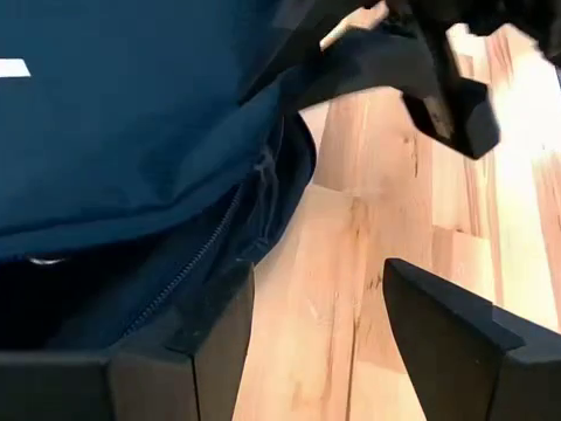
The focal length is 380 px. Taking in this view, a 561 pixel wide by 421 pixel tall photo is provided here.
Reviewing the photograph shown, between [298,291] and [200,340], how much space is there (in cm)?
15.9

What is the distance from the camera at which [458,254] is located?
0.25 metres

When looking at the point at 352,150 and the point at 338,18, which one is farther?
the point at 352,150

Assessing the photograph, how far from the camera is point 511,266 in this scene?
0.830ft

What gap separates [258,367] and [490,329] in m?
0.15

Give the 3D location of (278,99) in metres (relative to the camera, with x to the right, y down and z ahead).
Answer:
(-0.001, -0.046, 0.157)

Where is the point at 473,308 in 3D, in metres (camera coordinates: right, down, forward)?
(0.038, 0.019, 0.073)

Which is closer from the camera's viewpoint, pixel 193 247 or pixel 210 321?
pixel 210 321

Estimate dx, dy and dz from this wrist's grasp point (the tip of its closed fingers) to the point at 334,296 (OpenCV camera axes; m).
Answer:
(0.019, 0.030, 0.110)

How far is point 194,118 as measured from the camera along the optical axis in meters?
0.15

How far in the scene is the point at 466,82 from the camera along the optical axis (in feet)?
0.57

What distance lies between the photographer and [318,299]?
21.6 centimetres

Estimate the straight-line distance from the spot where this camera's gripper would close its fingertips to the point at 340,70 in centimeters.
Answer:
9.3

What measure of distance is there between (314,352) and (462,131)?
13.6cm

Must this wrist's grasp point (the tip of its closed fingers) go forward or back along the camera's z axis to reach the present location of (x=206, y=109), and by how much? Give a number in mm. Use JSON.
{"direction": "forward", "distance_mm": 40}

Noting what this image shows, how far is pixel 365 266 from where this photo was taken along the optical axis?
23.3 cm

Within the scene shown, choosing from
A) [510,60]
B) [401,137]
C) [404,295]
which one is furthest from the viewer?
[510,60]

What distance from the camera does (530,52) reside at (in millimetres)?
399

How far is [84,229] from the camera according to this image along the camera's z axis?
122 millimetres

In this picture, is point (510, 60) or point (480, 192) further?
point (510, 60)

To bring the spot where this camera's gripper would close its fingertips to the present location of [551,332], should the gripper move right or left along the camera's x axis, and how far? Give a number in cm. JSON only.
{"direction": "right", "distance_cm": 3.4}

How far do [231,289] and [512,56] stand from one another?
0.43 meters

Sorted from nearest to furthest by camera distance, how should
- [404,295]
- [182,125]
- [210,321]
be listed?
[210,321] < [404,295] < [182,125]

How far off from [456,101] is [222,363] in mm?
161

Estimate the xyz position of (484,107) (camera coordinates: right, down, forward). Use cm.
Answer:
(9.4, -4.8, 17.2)

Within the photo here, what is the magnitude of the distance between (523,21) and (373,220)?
0.456 ft

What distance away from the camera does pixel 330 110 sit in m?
0.30
